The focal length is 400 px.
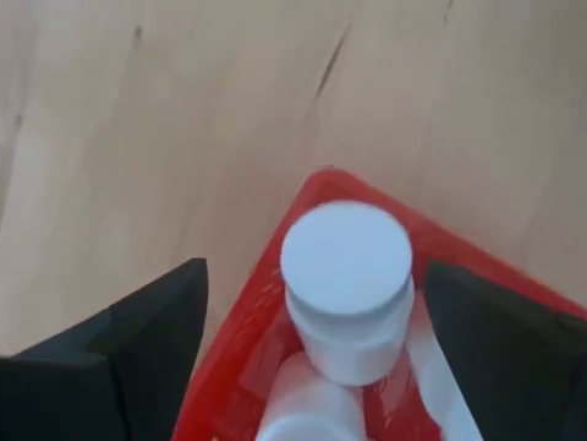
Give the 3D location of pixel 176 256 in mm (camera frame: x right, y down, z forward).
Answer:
(-56, 17, 186)

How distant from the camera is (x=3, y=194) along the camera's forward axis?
0.19 meters

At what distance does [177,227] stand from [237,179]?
0.04 metres

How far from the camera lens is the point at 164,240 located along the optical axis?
0.19 metres

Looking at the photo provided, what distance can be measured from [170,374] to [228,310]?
0.10 m

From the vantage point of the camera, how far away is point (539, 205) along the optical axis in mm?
166

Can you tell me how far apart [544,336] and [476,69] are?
0.425 feet

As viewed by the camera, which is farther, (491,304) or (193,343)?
(193,343)

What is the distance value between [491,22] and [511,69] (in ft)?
0.07

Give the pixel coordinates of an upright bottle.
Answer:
[346, 288]

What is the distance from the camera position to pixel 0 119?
189 mm

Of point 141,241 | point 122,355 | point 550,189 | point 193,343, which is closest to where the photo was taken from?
point 122,355

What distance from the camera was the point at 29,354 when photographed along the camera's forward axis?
5.9cm

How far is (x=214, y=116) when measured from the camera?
0.18 m

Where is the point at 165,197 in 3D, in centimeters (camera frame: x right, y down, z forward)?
(-6.0, -1.1, 18.3)

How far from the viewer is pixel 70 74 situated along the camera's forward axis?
182 millimetres

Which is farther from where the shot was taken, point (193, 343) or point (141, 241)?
point (141, 241)

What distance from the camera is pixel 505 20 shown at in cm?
15.9
